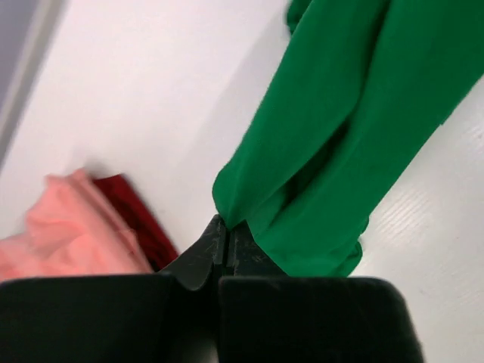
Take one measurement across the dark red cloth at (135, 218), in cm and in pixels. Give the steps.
True span ≈ 3.1 cm
Edges: (127, 224), (147, 210)
Span in the image = √((147 - 127)² + (224 - 210)²) = 24 px
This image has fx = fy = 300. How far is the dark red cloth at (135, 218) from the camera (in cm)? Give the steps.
Depth = focal length · true span / span in the image = 300 · 3.1 / 24 = 38.8 cm
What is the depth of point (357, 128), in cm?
25.5
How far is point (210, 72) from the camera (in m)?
0.309
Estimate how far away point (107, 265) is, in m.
0.350
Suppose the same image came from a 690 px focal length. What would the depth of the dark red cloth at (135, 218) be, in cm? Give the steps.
Depth = focal length · true span / span in the image = 690 · 3.1 / 24 = 89.1 cm
